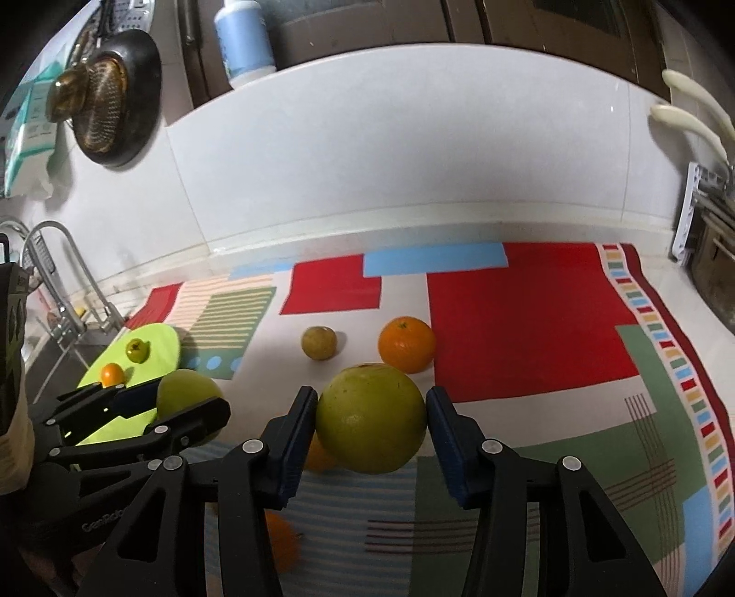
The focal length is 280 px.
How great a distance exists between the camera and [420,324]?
0.642 ft

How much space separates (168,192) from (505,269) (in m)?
0.450

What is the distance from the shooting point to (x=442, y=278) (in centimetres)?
28.1

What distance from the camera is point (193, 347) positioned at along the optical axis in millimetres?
269

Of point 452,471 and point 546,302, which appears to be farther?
point 546,302

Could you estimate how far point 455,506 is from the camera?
0.410 feet

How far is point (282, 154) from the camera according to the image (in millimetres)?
272

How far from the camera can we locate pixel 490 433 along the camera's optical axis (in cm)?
15.5

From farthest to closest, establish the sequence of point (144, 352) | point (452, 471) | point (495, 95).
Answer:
point (144, 352) > point (495, 95) > point (452, 471)

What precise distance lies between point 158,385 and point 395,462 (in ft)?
0.518

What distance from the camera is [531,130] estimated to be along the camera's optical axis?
0.729 feet

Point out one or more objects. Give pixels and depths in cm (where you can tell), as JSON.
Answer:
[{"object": "large yellow-green fruit", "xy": [371, 418], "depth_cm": 9.7}, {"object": "faucet", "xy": [69, 314]}, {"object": "dark pan", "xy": [110, 97]}]

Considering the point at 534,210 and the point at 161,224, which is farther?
the point at 161,224

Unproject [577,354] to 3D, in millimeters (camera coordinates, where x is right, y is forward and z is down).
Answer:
(164, 181, 31)

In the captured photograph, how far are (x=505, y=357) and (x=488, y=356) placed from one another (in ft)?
0.044

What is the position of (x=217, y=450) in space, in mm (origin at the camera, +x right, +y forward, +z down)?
(-115, 171, 100)

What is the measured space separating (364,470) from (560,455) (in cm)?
12.4

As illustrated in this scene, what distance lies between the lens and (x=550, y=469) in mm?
63
